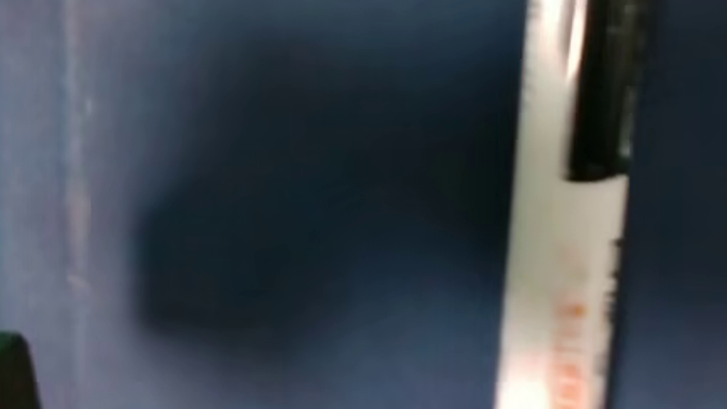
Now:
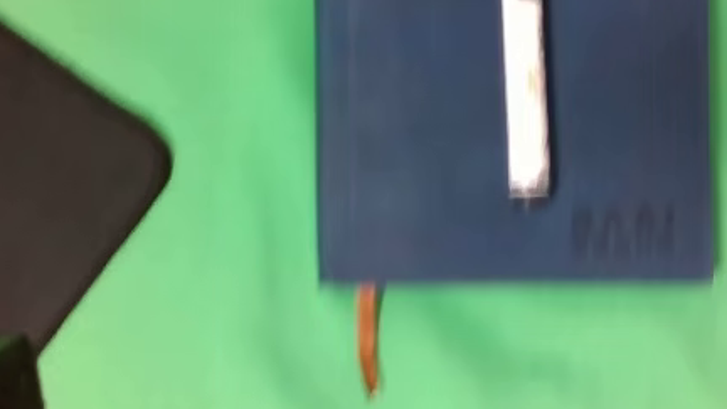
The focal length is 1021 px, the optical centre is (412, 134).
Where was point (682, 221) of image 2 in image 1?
out of view
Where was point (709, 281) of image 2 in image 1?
out of view
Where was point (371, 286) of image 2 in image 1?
out of view
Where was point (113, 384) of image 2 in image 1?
out of view
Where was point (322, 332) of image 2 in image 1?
out of view
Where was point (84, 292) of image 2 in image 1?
out of view
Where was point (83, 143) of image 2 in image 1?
out of view
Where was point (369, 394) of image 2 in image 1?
out of view
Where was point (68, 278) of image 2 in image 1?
out of view
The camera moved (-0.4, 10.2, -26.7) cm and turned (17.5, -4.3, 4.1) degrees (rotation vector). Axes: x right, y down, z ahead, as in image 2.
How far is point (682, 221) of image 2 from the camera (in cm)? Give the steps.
Same point in image 1: out of view, so can't triangulate
Estimated depth ≈ 41.3 cm
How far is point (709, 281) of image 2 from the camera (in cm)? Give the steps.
Same point in image 1: out of view, so can't triangulate
Estimated depth ≈ 41.2 cm
